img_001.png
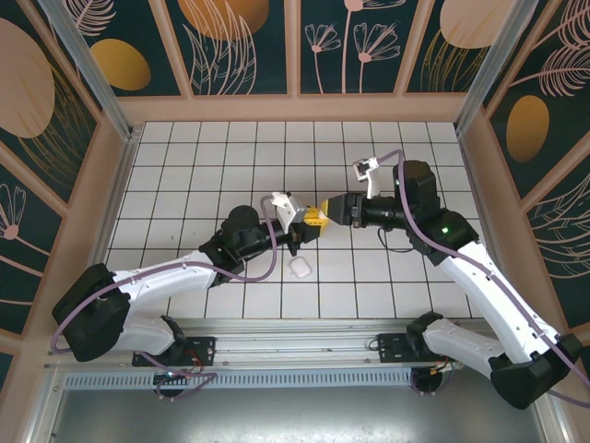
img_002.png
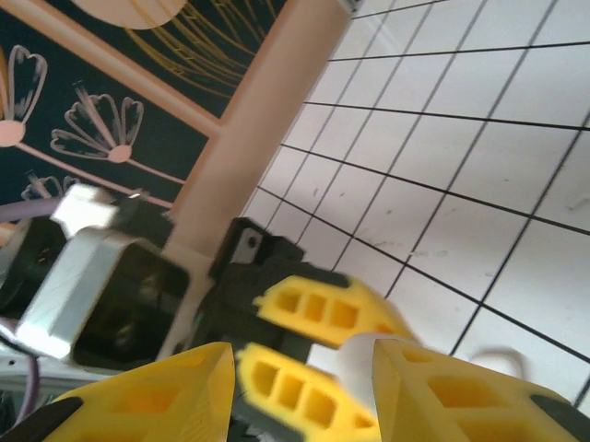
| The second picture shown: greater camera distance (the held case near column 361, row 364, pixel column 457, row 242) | pixel column 457, row 242 |
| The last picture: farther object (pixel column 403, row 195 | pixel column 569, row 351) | pixel column 403, row 195 |
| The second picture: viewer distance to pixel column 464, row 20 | 52.6 centimetres |
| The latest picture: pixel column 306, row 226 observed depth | 60.0 centimetres |
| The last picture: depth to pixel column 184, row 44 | 68.1 centimetres |
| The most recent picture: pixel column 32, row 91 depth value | 58.5 centimetres |
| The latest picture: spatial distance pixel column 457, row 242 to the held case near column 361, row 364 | 33.8 centimetres |
